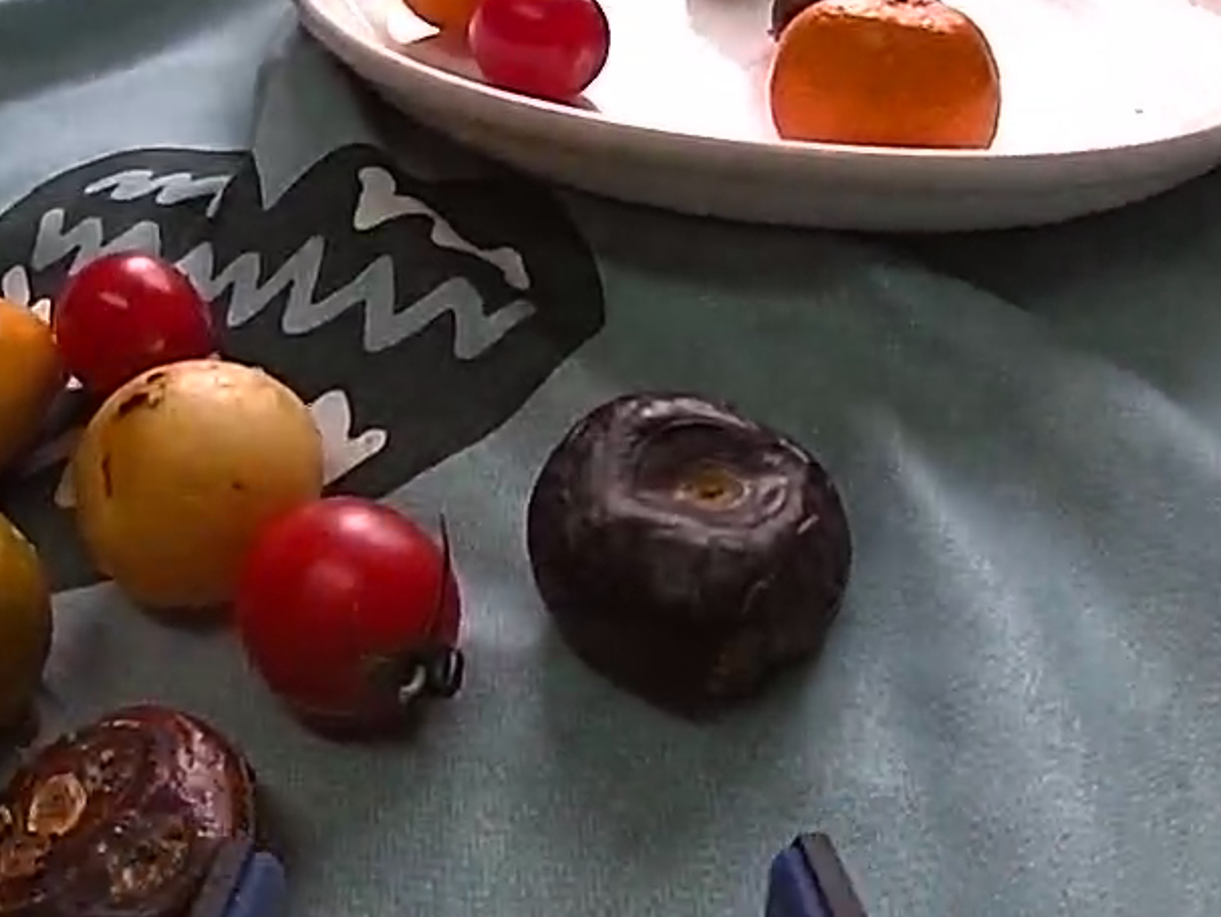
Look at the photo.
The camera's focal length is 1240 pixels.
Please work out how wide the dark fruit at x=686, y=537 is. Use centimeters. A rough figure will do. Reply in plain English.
Width-wise, the dark fruit at x=686, y=537 comes in at 4 centimeters.
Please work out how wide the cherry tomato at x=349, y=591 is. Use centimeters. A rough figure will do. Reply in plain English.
Width-wise, the cherry tomato at x=349, y=591 comes in at 3 centimeters.
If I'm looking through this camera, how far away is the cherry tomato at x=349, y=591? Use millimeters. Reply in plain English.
The cherry tomato at x=349, y=591 appears at a camera distance of 158 millimeters.
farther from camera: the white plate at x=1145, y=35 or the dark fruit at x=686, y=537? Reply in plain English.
Seen from the camera, of the white plate at x=1145, y=35 and the dark fruit at x=686, y=537 the further one is the white plate.
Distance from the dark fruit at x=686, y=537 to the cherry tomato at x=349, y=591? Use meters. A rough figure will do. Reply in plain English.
A string stretched from the cherry tomato at x=349, y=591 to the dark fruit at x=686, y=537 would measure 0.04 meters.
